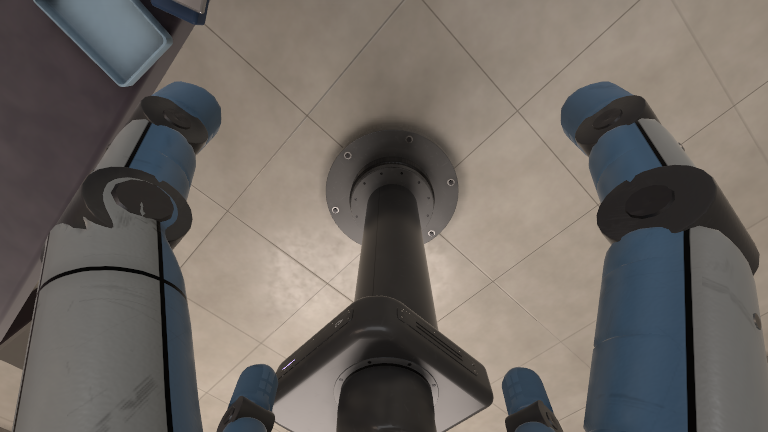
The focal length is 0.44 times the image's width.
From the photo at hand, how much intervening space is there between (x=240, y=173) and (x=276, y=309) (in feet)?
2.125

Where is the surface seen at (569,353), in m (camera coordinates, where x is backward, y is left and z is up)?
(-1.670, -0.888, -0.658)

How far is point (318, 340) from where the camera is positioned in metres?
0.548

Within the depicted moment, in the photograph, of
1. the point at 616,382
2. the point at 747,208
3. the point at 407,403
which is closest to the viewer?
the point at 616,382

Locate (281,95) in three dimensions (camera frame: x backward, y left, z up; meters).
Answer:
(-1.152, 0.338, 0.398)

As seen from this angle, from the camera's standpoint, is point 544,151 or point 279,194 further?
point 279,194

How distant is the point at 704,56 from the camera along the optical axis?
3.551 feet

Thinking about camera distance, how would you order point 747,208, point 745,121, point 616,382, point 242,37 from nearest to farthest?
point 616,382, point 242,37, point 745,121, point 747,208

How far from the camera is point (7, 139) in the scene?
0.474m

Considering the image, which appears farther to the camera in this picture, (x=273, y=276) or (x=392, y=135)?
(x=273, y=276)

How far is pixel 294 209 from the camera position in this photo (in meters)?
1.341

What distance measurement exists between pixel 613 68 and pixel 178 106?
1.348 m

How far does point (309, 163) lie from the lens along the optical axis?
125.7 cm

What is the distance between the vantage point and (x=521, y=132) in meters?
1.196

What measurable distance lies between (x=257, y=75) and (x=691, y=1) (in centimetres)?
132.0

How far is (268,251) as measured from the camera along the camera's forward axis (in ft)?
4.692

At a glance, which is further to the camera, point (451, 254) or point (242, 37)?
point (451, 254)

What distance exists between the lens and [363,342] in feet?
1.621

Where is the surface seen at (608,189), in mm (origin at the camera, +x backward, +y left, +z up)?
(-71, -46, 5)

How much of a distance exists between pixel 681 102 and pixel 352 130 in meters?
1.089

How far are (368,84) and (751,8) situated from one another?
45.20 inches

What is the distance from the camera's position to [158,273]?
0.178 feet

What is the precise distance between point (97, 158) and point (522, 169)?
1186 mm
